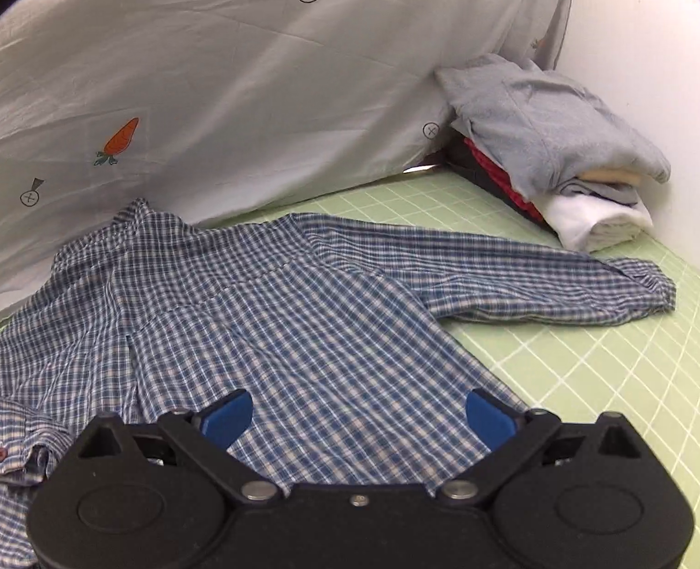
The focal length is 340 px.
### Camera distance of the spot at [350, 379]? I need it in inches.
9.4 in.

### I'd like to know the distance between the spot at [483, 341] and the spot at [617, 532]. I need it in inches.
9.8 in.

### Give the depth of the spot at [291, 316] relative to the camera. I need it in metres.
0.289 m.

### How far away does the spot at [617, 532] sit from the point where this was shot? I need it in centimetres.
3.2 cm.

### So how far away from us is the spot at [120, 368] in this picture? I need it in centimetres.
23.4 cm.

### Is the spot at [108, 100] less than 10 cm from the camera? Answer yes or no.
No.

